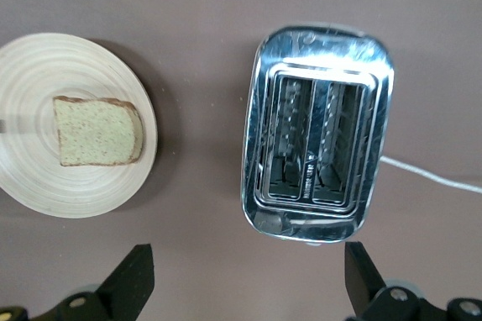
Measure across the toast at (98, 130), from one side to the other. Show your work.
Actual span ~ 11.0 cm
Opposite edges: (98, 99), (98, 165)
Span in pixels = 165 - 99 = 66 px
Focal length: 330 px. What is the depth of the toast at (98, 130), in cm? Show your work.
Depth = focal length * actual span / span in pixels = 330 * 11.0 / 66 = 55.0 cm
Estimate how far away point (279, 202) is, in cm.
38.6
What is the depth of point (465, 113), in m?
0.526
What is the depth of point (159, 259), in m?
0.606
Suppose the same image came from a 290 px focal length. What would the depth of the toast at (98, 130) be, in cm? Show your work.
Depth = focal length * actual span / span in pixels = 290 * 11.0 / 66 = 48.3 cm
